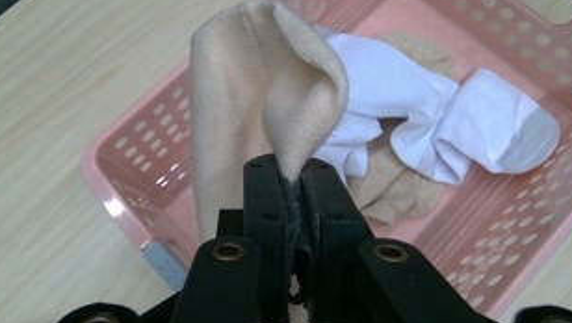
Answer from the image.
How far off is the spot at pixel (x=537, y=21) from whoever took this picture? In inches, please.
11.4

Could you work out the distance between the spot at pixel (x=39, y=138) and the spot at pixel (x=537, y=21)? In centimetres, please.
37.2

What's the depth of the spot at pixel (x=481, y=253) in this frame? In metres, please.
0.258

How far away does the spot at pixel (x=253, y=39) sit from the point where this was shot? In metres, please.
0.122

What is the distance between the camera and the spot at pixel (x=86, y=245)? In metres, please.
0.280

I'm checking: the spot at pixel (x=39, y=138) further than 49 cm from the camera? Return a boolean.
false

